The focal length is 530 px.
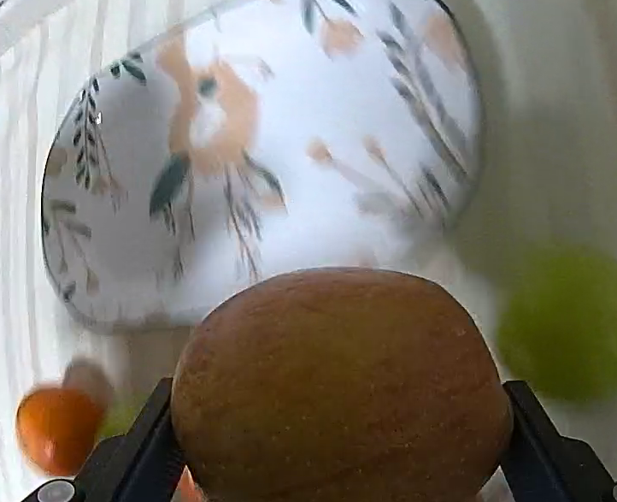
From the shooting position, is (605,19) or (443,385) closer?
(443,385)

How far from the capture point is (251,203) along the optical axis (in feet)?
0.77

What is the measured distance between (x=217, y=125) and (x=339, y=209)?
81 millimetres

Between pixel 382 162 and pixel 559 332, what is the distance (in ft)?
0.31

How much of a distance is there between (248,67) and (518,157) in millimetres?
131

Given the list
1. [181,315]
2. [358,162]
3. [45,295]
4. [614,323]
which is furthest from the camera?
[45,295]

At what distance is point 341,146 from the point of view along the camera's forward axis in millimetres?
214

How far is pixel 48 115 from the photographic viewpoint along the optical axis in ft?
1.11

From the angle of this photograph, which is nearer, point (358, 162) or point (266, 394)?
point (266, 394)

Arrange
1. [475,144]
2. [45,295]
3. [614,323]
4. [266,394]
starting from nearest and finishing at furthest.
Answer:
[266,394] < [614,323] < [475,144] < [45,295]

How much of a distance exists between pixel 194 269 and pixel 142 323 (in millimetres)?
44

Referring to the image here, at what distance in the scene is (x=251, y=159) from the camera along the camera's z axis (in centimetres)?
23.8

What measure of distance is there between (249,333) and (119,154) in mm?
220

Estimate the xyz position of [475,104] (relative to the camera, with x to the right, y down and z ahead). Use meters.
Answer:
(0.062, -0.055, 0.186)

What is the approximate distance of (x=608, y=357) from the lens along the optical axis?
0.16 metres

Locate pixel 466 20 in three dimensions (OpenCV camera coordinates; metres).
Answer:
(0.065, -0.096, 0.198)

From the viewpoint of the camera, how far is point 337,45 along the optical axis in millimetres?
215

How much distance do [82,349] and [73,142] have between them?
126 mm

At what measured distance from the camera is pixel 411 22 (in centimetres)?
19.6

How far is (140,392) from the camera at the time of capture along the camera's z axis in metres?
0.27

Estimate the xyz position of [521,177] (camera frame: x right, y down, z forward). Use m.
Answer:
(0.079, -0.028, 0.184)

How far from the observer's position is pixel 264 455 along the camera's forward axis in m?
0.08

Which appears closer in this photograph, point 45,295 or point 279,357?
point 279,357
